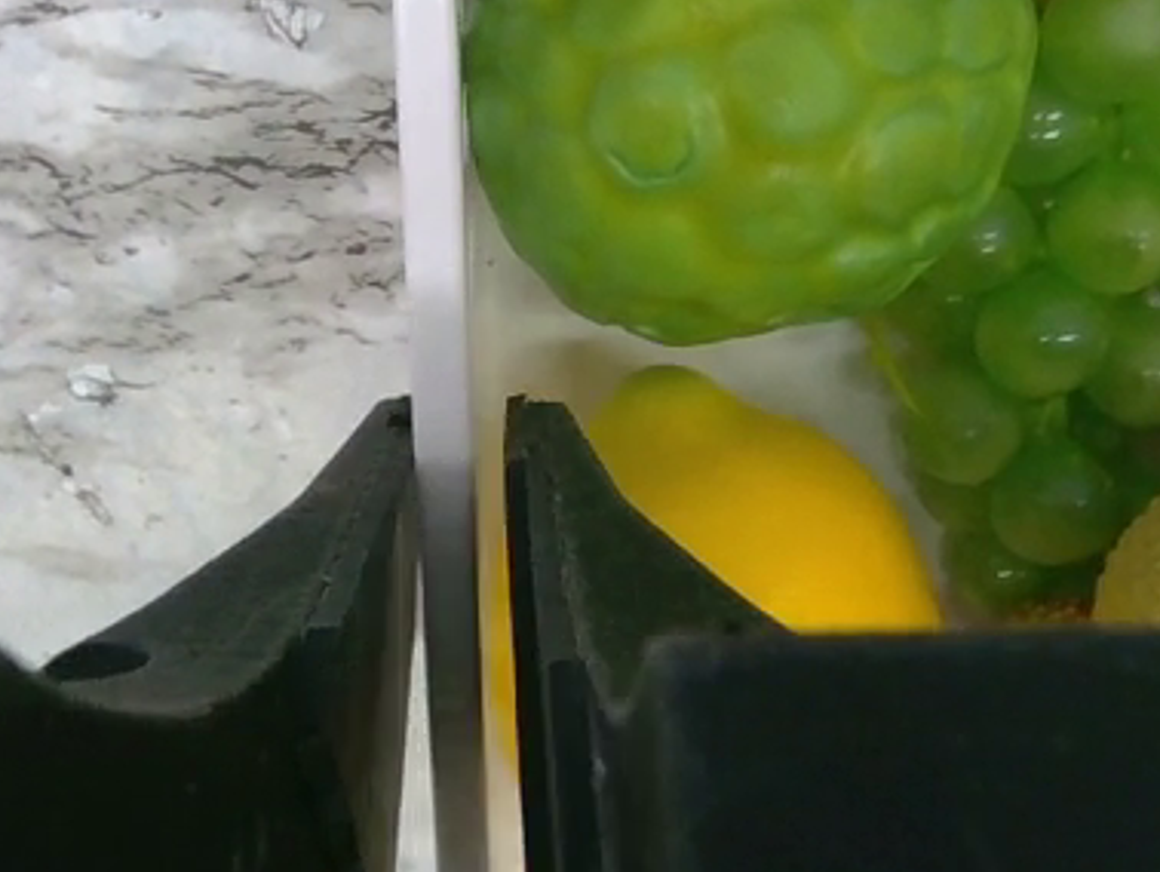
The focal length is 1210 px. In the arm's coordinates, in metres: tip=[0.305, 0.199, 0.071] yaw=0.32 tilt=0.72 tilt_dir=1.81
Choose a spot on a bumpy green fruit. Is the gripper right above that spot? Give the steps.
Bumpy green fruit: pixel (744, 81)
Going straight down, the gripper lands at: (477, 433)
Error right in the image ≈ 0.029 m
Error up in the image ≈ 0.042 m
Image right, in the arm's axes = (cos(yaw), sin(yaw)) = (cos(0.32), sin(0.32)) = (0.949, 0.315)
Image up, in the arm's axes = (-sin(yaw), cos(yaw)) = (-0.315, 0.949)
Move = error right × image right + error up × image up = 0.029 × (0.949, 0.315) + 0.042 × (-0.315, 0.949) = (0.014, 0.049) m
New position = tip + move = (0.305, 0.199) + (0.014, 0.049) = (0.319, 0.248) m
Length of the move = √(0.014² + 0.049²) = 0.051 m
Lined up (within 0.02 m)? 0.051 ≥ 0.02, so no
